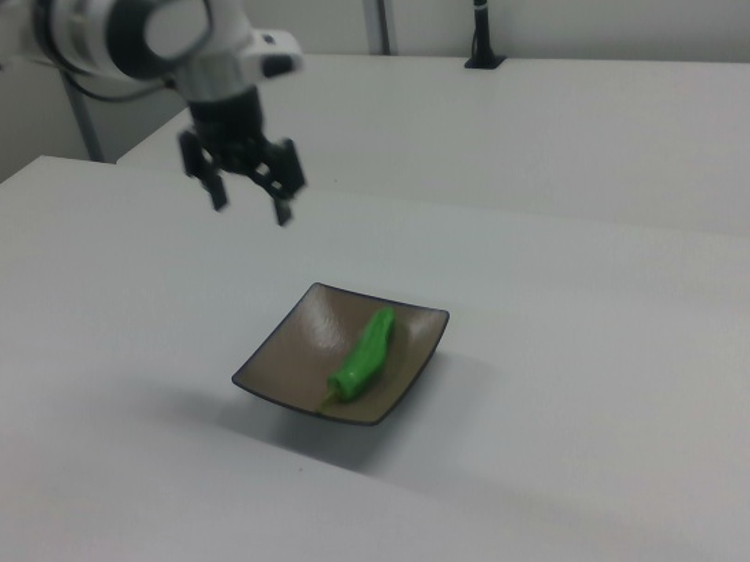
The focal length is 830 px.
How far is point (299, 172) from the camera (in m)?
0.878
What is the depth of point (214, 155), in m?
0.891
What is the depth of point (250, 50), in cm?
80.2
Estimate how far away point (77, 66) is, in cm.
74.8
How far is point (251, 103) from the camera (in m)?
0.842
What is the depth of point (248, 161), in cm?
87.9
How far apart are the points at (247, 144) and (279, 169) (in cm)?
4.2
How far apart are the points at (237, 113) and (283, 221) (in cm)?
14.0
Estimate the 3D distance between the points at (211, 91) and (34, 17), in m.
0.173
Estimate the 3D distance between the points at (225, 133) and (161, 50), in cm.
15.0
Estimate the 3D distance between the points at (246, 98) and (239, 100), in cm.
0.9
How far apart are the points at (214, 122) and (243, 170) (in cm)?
7.0
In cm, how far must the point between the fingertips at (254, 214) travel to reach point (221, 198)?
4.6
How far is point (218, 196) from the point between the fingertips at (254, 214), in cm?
4.7
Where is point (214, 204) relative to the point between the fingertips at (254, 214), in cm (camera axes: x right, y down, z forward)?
-4.7, -1.1, 1.1
